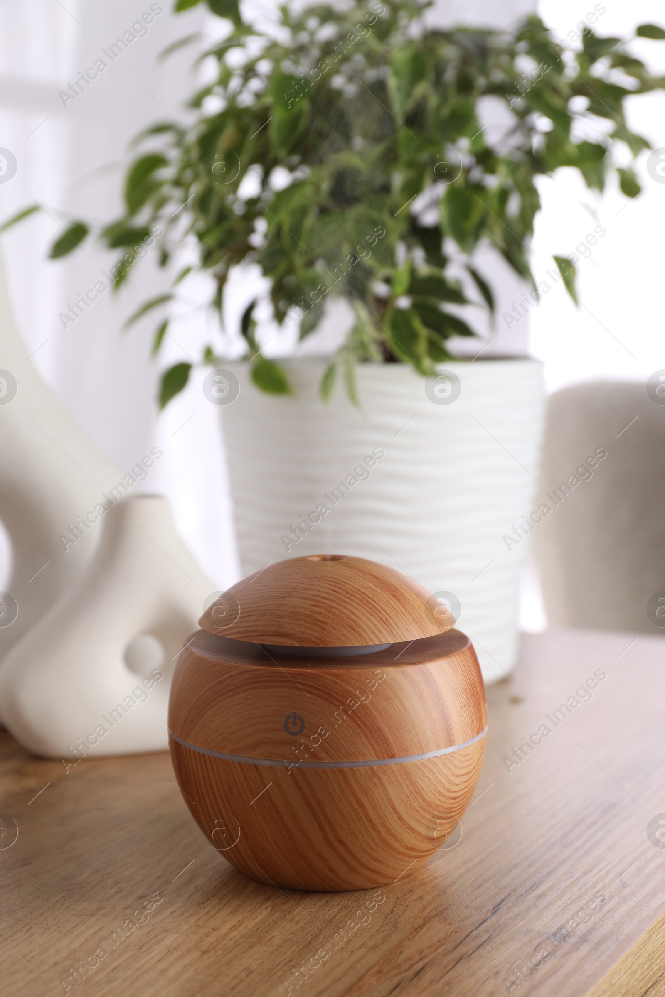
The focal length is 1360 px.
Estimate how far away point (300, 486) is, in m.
0.674
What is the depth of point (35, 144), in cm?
92.1
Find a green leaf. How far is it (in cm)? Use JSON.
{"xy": [464, 213], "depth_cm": 64.2}
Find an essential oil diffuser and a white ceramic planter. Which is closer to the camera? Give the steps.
Essential oil diffuser: pixel (327, 725), depth ~ 43.4 cm
White ceramic planter: pixel (403, 487), depth ~ 66.5 cm
Comparison: 43.4 < 66.5
Closer to the camera: essential oil diffuser
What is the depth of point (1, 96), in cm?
88.1
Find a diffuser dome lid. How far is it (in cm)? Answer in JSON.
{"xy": [326, 604], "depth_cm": 44.8}
